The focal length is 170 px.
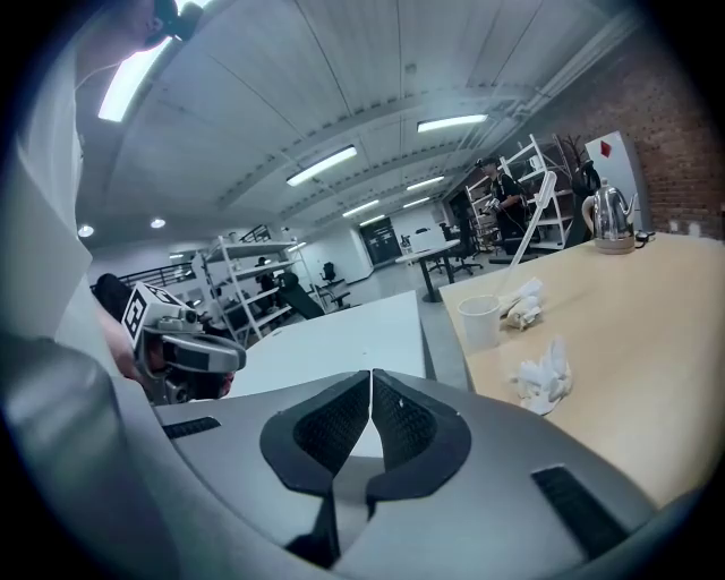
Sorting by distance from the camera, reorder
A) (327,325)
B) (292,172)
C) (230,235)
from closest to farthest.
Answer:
(327,325), (230,235), (292,172)

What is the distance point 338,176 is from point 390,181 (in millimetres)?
1825

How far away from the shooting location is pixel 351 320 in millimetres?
617

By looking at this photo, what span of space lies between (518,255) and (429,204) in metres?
5.745

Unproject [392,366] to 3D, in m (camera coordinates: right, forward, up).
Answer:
(0.040, 0.293, -0.140)

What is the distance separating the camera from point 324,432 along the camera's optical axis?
7.3 centimetres

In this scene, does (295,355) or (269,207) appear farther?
(269,207)

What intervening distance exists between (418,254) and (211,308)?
3.638 m

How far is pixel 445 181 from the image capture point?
470.5cm

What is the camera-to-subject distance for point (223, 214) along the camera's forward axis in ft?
9.114

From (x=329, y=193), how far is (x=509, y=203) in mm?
3861

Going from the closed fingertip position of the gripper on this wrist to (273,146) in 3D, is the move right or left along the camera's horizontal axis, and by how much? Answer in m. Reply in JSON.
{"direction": "left", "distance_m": 1.362}

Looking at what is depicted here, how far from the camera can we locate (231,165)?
1.757 m

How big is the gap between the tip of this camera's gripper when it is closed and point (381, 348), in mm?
274

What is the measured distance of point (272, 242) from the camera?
294.0cm

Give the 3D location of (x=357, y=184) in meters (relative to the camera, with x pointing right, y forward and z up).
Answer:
(-0.314, 3.810, 2.566)

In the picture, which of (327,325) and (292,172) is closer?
(327,325)

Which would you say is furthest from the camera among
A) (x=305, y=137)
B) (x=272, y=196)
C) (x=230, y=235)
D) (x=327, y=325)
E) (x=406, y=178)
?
(x=406, y=178)

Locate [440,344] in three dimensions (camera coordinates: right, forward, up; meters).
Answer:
(0.643, 1.474, -0.517)

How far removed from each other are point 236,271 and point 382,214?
170.65 inches

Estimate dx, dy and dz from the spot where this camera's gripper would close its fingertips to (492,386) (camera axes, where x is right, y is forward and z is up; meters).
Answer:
(0.164, 0.069, -0.073)

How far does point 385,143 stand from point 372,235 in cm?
287.8

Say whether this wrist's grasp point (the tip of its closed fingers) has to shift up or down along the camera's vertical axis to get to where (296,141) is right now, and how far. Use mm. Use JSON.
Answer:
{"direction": "up", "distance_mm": 2183}

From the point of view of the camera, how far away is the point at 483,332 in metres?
0.233

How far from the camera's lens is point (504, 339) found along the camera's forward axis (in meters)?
0.239

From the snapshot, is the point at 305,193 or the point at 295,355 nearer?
the point at 295,355

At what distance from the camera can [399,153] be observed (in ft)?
10.651
